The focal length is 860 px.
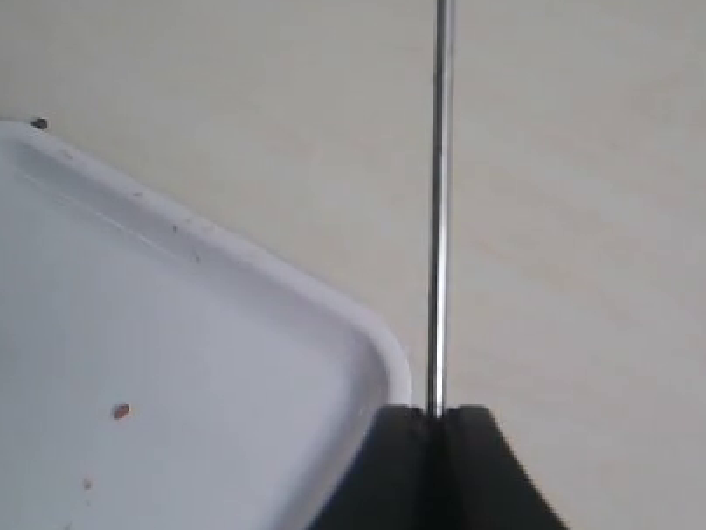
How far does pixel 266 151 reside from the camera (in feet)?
0.991

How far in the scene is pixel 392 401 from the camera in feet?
0.799

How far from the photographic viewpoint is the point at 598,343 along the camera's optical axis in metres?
0.254

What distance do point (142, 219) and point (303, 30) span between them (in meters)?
0.097

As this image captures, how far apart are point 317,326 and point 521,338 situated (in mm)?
62

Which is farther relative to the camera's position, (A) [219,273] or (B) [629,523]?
(A) [219,273]

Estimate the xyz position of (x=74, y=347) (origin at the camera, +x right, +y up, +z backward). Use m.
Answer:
(-0.084, -0.025, -0.273)

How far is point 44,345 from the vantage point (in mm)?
274

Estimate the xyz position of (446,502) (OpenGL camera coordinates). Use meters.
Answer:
(0.011, -0.027, -0.100)

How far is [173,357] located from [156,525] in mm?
48

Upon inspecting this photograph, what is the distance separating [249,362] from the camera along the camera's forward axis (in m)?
0.262

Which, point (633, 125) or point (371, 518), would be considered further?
point (633, 125)

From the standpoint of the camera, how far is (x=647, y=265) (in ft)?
0.865

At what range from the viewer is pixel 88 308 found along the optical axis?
0.913 ft

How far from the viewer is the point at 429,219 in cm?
28.0

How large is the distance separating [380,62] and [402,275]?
3.51 inches

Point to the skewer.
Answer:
[442,126]

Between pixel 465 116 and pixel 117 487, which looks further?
pixel 465 116
